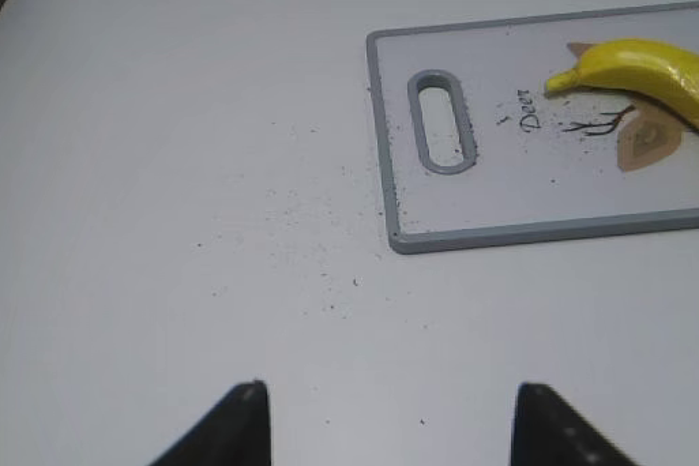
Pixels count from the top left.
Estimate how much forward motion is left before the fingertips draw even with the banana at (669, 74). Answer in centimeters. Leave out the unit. 37.1
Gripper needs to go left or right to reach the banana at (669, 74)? right
